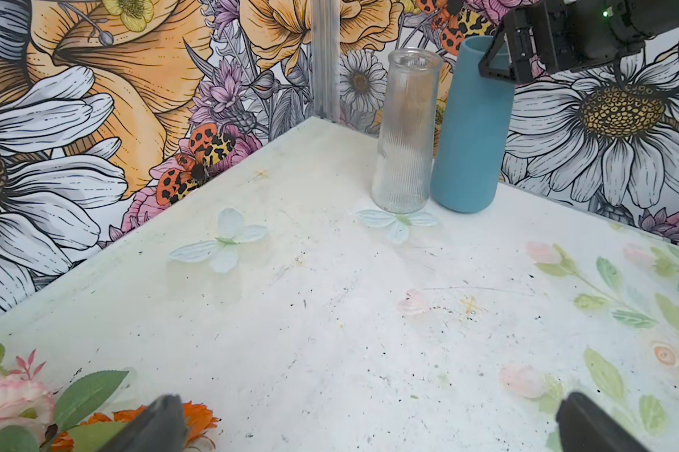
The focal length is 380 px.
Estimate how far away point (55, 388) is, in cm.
35.0
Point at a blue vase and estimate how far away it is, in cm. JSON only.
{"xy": [479, 100], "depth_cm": 47.2}
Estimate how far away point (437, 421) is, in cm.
34.5
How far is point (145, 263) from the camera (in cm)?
46.6
